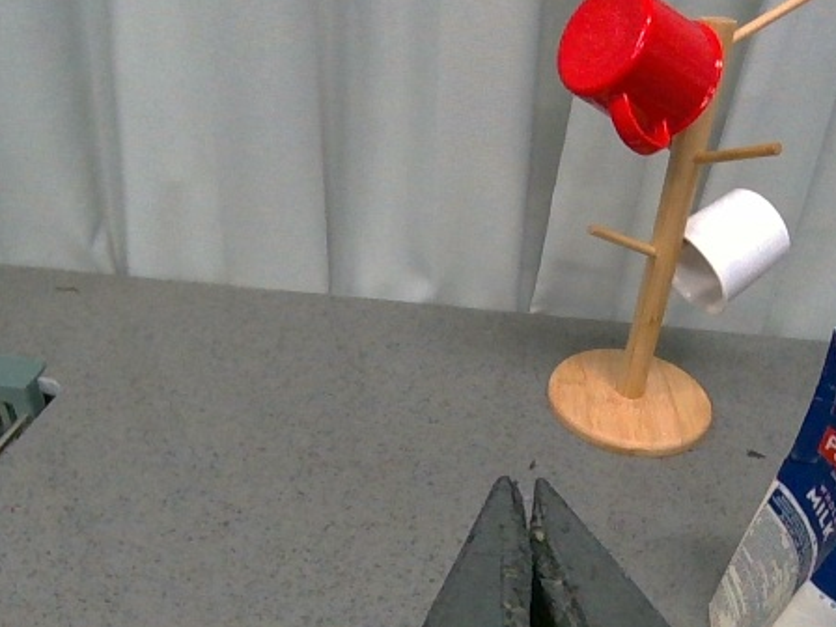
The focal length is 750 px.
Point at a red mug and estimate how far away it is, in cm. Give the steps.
Pixel: (644, 62)
Edges: (581, 3), (698, 113)
Span in pixels = √((698 − 581)² + (113 − 3)²) = 161 px
Real span ≈ 9.1 cm
Depth = focal length × real span ÷ span in pixels = 750 × 9.1 ÷ 161 = 42.4 cm
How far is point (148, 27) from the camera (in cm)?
60.9
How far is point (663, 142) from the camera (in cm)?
42.7
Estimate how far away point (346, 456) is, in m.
0.532
